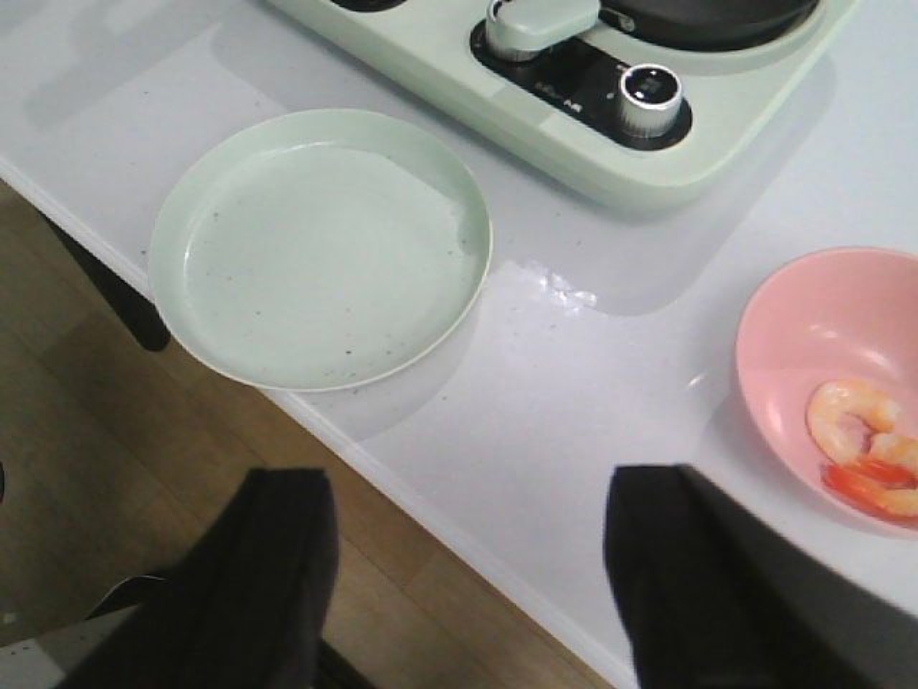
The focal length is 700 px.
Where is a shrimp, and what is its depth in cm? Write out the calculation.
Position in the image: (842, 405)
Opposite edges: (818, 444), (874, 388)
Apparent span = √((874 - 818)² + (444 - 388)²) = 79 px
Physical span ≈ 4.0 cm
Depth = focal length · physical span / apparent span = 700 · 4.0 / 79 = 35.4 cm
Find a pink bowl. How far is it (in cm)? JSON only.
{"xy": [834, 315], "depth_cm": 35.1}
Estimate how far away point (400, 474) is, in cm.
34.5
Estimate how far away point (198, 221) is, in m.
0.412
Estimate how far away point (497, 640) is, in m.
1.019
